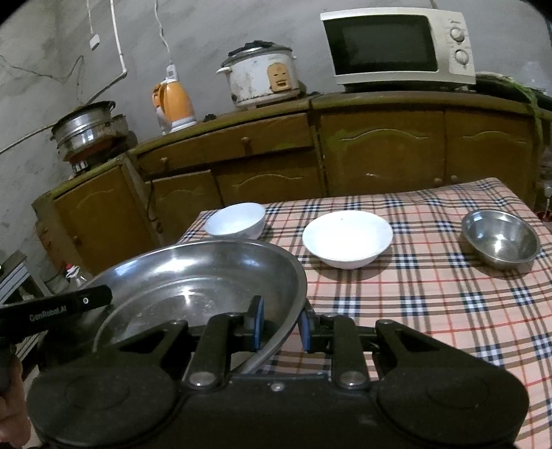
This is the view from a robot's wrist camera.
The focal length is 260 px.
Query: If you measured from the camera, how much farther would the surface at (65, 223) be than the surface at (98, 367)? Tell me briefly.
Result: About 84.2 cm further away.
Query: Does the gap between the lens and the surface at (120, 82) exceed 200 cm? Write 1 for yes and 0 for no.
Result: 0
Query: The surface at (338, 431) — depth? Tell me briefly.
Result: Maybe 3.9 cm.
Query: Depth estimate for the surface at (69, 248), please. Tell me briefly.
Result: The camera is 98.8 cm from the surface at (69, 248).
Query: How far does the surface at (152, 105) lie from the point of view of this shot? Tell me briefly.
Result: Depth: 129.7 cm.
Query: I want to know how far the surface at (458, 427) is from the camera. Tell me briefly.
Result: About 3.1 cm from the camera.
